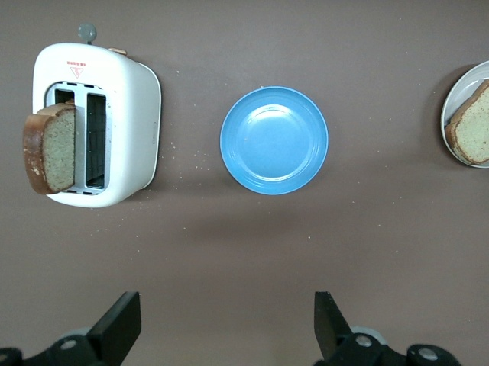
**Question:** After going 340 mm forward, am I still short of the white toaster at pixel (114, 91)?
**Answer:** no

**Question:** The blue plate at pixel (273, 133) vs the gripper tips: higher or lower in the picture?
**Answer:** higher

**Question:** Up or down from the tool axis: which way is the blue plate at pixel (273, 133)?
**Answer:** up

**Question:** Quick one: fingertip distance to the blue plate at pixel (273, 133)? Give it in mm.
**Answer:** 431

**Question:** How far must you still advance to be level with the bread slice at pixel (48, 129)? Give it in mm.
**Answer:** 183

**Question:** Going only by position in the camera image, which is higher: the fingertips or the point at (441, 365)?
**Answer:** the fingertips

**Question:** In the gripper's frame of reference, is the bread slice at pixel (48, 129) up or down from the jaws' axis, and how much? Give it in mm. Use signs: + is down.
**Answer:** -112

